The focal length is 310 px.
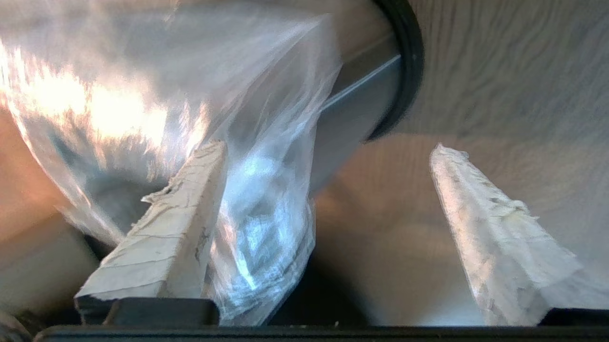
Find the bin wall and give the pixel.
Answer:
[357, 114]

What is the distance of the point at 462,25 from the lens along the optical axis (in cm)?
32.9

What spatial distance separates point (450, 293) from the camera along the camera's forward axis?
496 millimetres

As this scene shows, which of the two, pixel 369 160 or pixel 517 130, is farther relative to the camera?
pixel 369 160

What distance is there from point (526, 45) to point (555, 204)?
0.19 meters

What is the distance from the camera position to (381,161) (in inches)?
17.99

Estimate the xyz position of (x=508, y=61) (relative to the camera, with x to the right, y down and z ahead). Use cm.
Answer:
(21.5, -11.8, 32.2)

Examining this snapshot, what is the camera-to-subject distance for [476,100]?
354mm

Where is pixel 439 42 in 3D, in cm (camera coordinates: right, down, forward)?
(15.3, -14.9, 34.7)

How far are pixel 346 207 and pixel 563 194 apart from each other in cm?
29.5

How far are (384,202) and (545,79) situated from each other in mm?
257

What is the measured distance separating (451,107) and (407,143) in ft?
0.24

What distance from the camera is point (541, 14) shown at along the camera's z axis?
0.29 metres

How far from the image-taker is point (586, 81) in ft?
0.97

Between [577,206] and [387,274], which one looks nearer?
[577,206]

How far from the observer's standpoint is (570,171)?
334 mm

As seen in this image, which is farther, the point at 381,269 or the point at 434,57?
the point at 381,269

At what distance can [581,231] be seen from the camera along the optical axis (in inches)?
13.97
